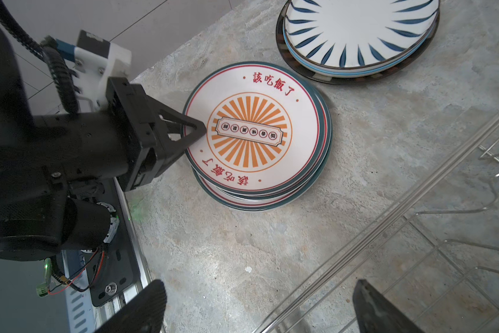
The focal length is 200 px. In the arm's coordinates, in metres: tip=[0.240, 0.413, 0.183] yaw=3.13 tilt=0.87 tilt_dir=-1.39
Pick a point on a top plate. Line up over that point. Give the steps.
Top plate: pixel (255, 158)
Spot straight below the gripper: (285, 272)
Offset right in the image ≈ -0.033 m
Offset up in the image ≈ 0.132 m
Image right, in the arm's axes = (cos(yaw), sin(yaw)) = (cos(3.13), sin(3.13)) = (-1.000, 0.012)
Image up, in the arm's axes = (-sin(yaw), cos(yaw)) = (-0.012, -1.000)
Move = offset right · image right + offset up · image up = -0.033 · (-1.000, 0.012) + 0.132 · (-0.012, -1.000) = (0.031, -0.132) m
New position = tip + move = (0.240, 0.413) + (0.031, -0.132) = (0.271, 0.281) m
Length of the move = √(0.031² + (-0.132)²) = 0.136 m
Lined up already (within 0.02 m)? 0.136 ≥ 0.02, so no
